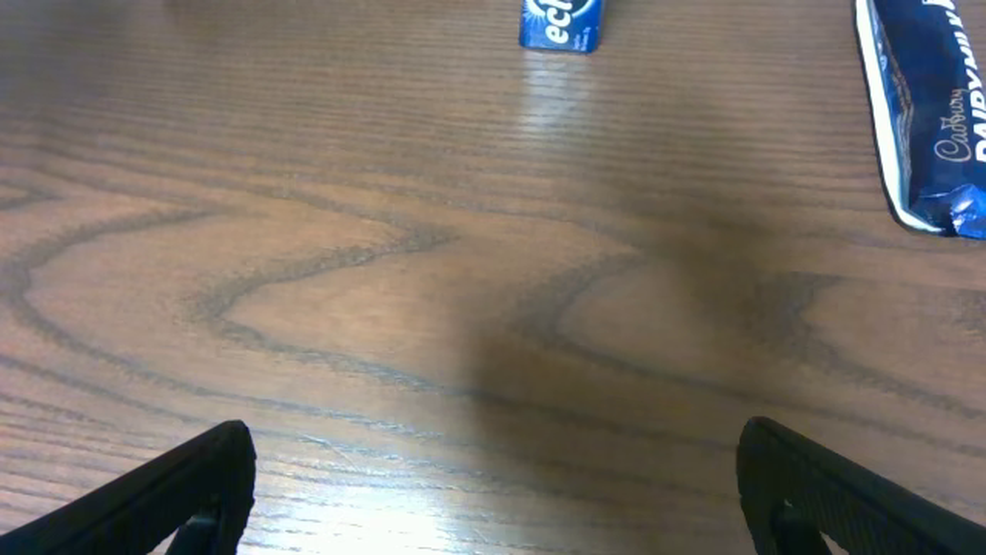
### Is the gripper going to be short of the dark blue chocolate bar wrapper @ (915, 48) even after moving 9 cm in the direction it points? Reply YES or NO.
YES

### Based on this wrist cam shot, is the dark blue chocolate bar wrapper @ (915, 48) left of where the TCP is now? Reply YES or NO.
NO

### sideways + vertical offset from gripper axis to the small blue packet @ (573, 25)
right by 3.8 cm; up by 8.1 cm

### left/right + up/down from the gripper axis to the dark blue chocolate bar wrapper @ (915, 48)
right by 18.3 cm; up by 7.1 cm

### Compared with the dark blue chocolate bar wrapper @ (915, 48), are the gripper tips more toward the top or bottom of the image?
bottom

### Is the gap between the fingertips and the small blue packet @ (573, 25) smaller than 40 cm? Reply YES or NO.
YES

